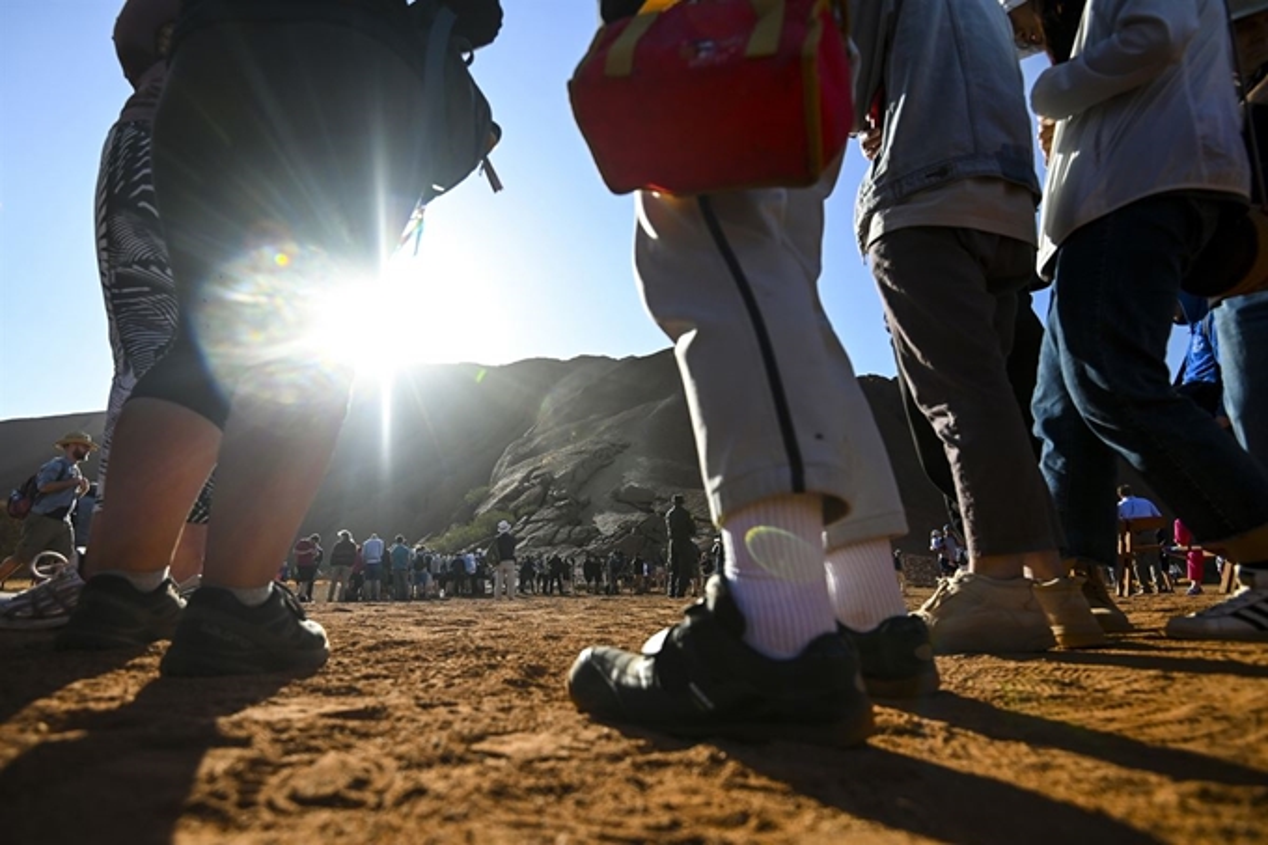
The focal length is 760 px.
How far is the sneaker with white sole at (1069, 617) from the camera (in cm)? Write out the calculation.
Edge pixels: (1054, 579), (1085, 648)
Actual size: about 17.8 cm
Size in the image = sqrt((1085 - 1054)^2 + (648 - 579)^2) = 76 px
Depth = focal length * actual size / size in the image = 760 * 17.8 / 76 = 178.0 cm
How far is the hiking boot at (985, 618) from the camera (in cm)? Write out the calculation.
Edge pixels: (916, 613), (1043, 611)
Actual size: about 28.5 cm
Size in the image = sqrt((1043 - 916)^2 + (613 - 611)^2) = 127 px
Depth = focal length * actual size / size in the image = 760 * 28.5 / 127 = 170.6 cm
